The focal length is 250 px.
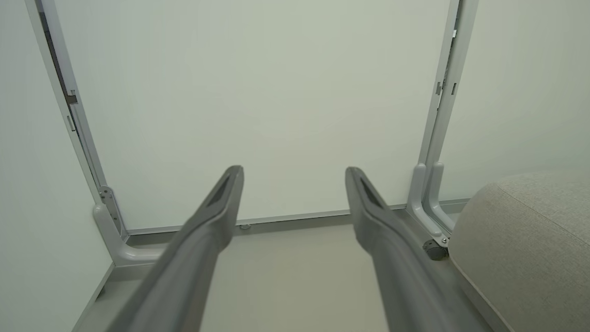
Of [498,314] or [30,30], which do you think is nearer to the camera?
[30,30]

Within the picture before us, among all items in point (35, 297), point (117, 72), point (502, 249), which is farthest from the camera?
point (117, 72)

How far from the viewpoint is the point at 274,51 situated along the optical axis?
2.028 ft

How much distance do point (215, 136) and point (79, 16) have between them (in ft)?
1.292

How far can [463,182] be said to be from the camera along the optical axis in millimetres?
910

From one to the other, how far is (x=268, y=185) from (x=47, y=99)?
0.543m

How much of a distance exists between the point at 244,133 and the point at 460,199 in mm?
818

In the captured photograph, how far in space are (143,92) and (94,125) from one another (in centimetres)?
15.6

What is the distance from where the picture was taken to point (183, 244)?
68 millimetres

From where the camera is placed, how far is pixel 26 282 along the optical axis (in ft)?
1.248

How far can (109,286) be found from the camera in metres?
0.665

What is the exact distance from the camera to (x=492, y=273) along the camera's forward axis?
1.669ft

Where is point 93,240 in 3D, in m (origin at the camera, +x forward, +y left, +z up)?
(0.562, 0.467, -0.173)

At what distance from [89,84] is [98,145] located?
0.155m

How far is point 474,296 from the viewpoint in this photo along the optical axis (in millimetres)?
568

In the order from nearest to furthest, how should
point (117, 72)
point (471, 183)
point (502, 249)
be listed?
point (502, 249) < point (117, 72) < point (471, 183)

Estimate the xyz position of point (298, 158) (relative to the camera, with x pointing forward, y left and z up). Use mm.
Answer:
(755, -12, 21)

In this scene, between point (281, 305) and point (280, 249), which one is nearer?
point (281, 305)

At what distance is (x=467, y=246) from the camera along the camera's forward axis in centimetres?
57.7

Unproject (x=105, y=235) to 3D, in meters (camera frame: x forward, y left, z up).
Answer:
(0.598, 0.463, -0.171)

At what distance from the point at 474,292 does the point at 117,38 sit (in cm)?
98.8

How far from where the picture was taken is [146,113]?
0.622m

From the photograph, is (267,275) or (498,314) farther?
(267,275)
